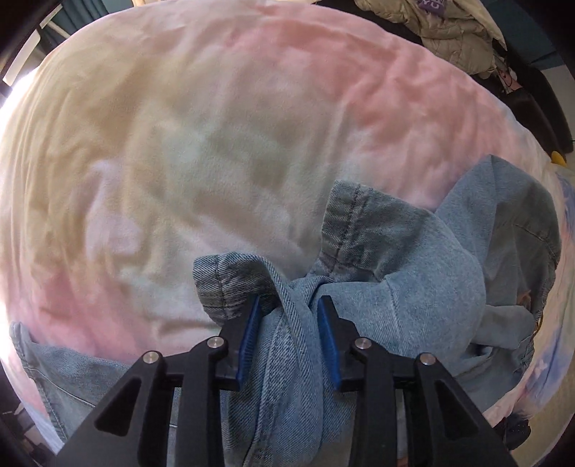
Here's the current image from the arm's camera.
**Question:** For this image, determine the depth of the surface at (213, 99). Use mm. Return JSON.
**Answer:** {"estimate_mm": 119}

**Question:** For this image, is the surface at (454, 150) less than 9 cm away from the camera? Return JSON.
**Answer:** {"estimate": false}

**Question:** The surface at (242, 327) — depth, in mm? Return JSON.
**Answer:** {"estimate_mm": 87}

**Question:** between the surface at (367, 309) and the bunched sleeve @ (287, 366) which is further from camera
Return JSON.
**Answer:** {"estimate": "surface at (367, 309)"}

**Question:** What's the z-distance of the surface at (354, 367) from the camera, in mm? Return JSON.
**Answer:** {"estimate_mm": 68}

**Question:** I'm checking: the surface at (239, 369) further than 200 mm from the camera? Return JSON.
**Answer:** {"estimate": false}

